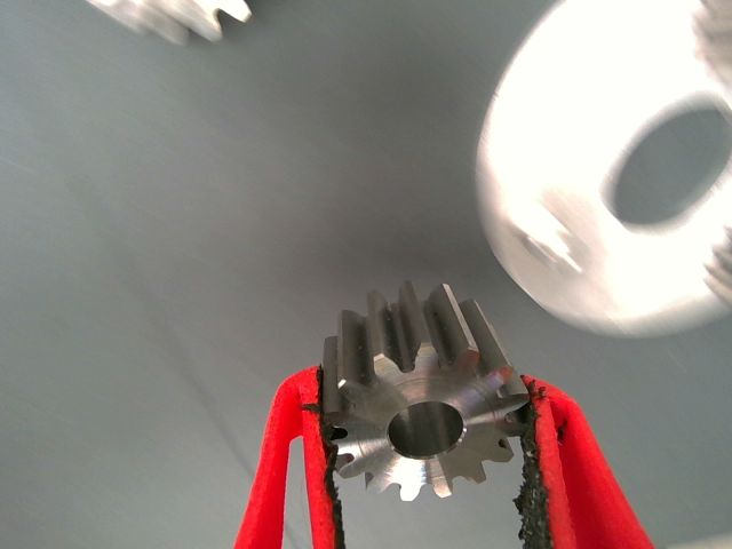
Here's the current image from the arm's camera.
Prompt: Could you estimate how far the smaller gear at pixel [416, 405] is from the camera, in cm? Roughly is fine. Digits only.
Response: 9

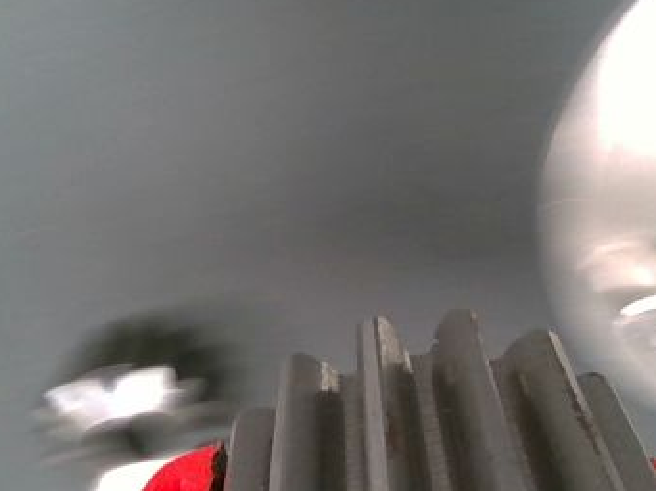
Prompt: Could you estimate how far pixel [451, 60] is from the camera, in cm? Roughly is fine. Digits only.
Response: 16

